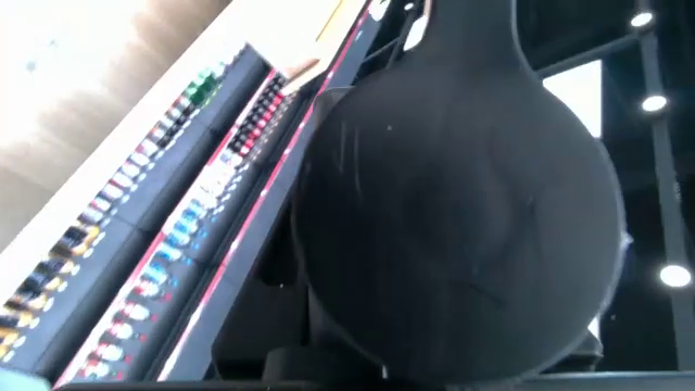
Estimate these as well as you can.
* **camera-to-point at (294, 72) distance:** 79.3 centimeters.
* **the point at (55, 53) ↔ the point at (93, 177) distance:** 27.8 centimeters.
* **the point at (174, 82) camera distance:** 42.9 centimeters.
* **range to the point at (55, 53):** 49.5 centimeters.
